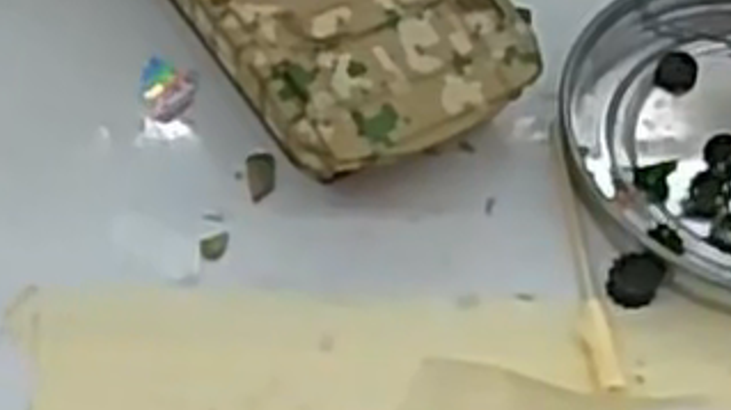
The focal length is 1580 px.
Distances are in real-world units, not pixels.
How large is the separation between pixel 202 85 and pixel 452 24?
5.3cm

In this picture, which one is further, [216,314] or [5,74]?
[5,74]

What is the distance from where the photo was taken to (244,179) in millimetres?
294

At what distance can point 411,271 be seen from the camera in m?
0.284

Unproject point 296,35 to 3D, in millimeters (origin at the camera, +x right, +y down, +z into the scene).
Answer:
(-12, -31, 284)

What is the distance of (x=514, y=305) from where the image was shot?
27.9cm

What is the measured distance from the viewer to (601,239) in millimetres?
284

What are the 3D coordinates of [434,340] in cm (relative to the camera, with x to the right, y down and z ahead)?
(1.2, 2.3, 27.5)

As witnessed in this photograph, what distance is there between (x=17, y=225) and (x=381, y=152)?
0.068 metres

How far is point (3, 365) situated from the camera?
0.880ft

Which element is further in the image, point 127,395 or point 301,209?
point 301,209

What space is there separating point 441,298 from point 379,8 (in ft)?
0.179

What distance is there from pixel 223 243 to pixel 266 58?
0.034 meters

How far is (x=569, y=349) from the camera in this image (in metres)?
0.272

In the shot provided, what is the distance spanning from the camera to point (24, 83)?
1.008 feet

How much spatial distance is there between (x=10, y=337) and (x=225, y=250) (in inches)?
1.61

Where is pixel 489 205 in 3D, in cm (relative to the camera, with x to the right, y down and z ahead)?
(2.3, 0.0, 29.2)

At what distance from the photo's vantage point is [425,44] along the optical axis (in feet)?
0.938

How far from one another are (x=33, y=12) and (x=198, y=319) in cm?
8.3

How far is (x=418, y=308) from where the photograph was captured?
0.915 feet
